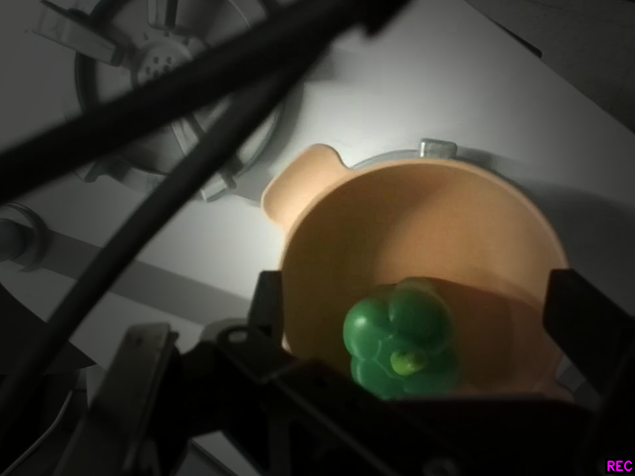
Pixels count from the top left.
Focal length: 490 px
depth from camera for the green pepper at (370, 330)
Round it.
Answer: About 19 cm from the camera.
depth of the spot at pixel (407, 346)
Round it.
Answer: The camera is 19 cm from the spot at pixel (407, 346).
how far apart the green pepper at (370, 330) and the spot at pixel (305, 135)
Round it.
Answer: Approximately 12 cm.
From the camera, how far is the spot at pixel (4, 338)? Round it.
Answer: That's 49 cm.
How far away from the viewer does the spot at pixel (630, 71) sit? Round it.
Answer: Looks like 102 cm.
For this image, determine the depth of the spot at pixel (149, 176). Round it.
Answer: Depth: 28 cm.
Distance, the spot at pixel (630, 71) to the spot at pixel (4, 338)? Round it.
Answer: Just about 120 cm.
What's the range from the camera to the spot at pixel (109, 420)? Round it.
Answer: Approximately 9 cm.
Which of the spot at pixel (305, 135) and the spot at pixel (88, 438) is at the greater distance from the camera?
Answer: The spot at pixel (305, 135) is deeper.
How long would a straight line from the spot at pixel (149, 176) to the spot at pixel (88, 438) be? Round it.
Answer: Roughly 22 cm.
